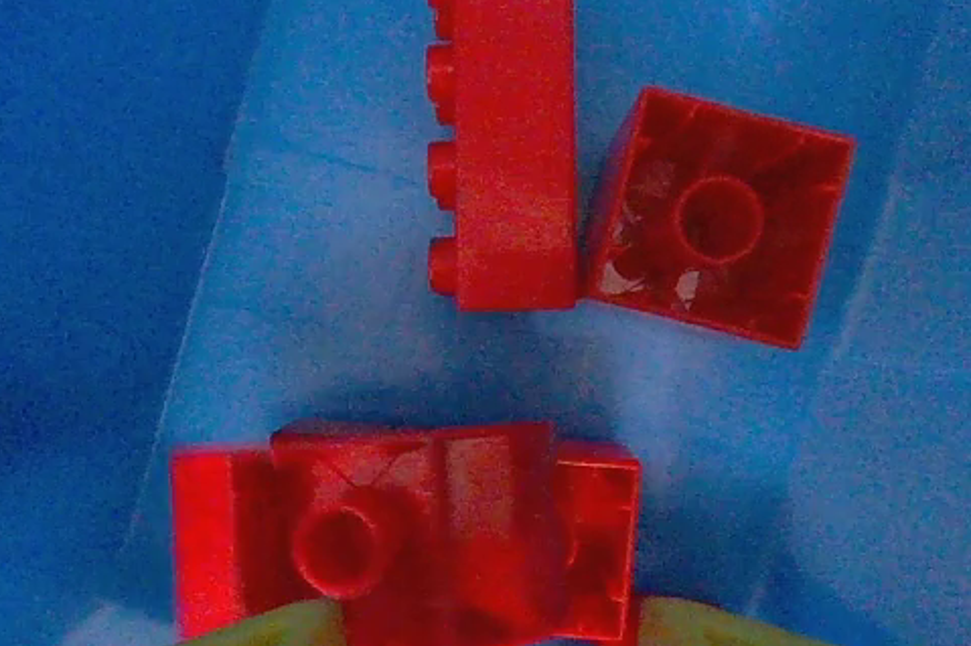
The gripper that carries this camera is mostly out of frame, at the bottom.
The side offset from the fingertips to the small red plastic studded brick near [501, 73] works out to 0.2 centimetres to the right.
To aim directly at the small red plastic studded brick near [501, 73], the end effector must shift, in its own camera frame, up.
Projected onto the approach axis, the distance from the fingertips to the small red plastic studded brick near [501, 73] comes to 6.4 centimetres.
